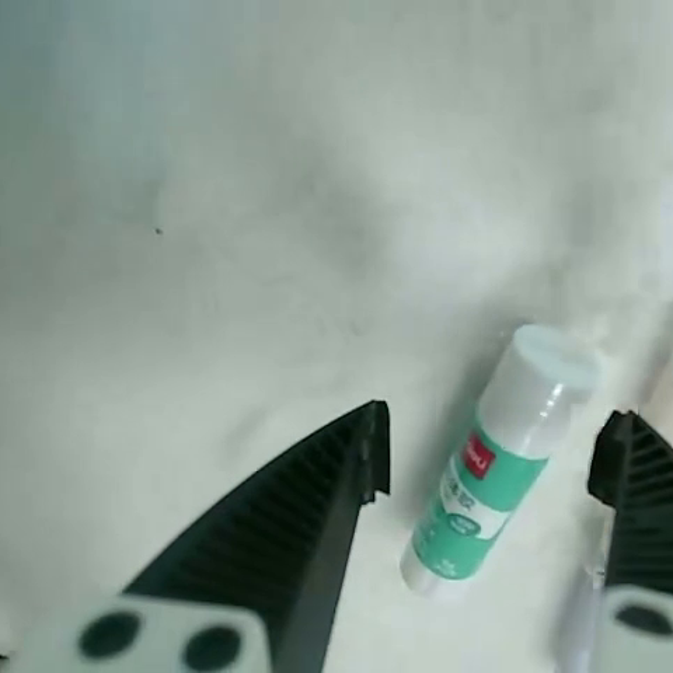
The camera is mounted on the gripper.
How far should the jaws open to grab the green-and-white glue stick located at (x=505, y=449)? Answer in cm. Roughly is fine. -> 2 centimeters
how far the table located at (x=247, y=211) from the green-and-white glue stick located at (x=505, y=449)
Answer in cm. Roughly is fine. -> 8 centimeters
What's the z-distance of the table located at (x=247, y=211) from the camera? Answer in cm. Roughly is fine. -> 14 centimeters
